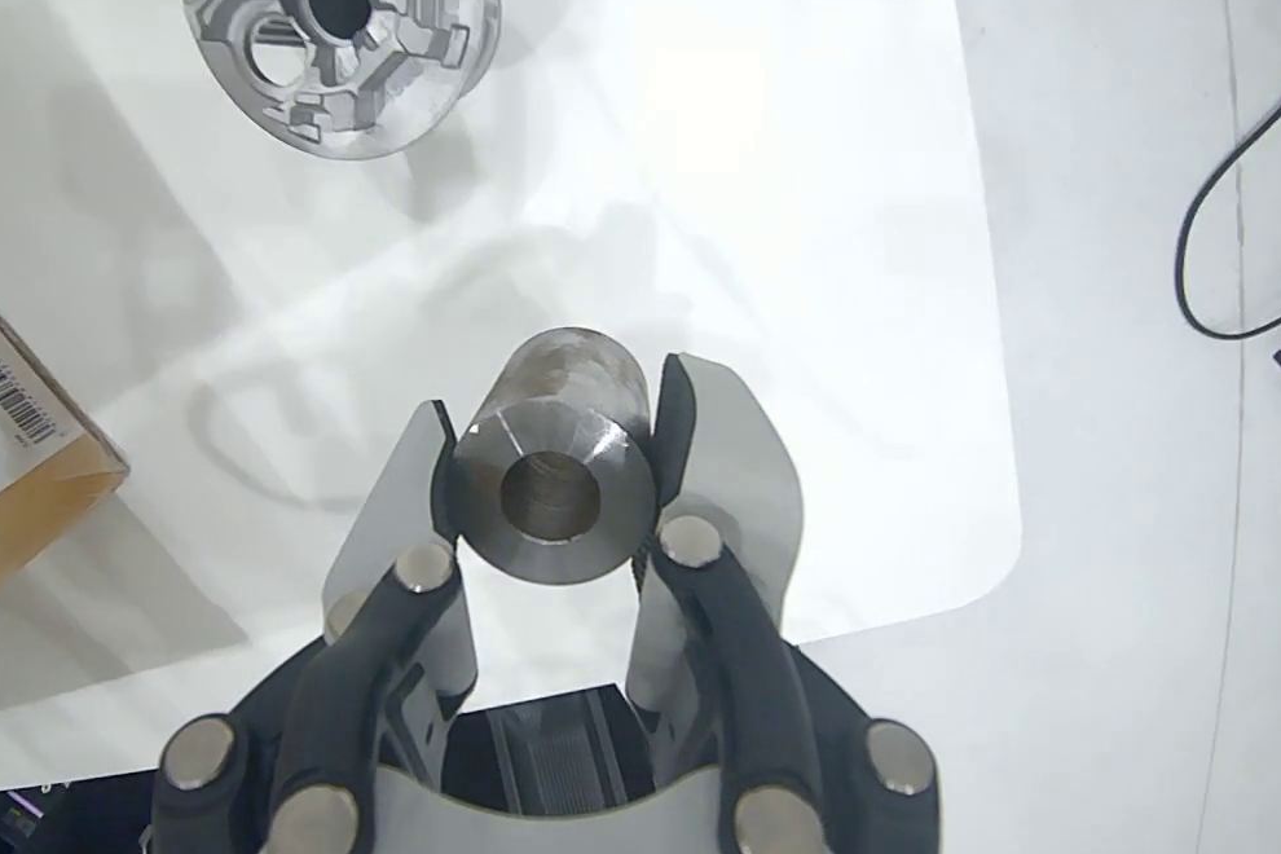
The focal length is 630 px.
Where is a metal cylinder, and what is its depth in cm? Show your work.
Location: (557, 494)
Opposite edges: (456, 461), (646, 452)
Size in the image = sqrt((646 - 456)**2 + (461 - 452)**2) = 190 px
Actual size ~ 3.2 cm
Depth = focal length * actual size / size in the image = 630 * 3.2 / 190 = 10.6 cm
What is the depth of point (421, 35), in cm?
10.9
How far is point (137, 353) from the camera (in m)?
0.213
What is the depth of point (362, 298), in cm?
19.8
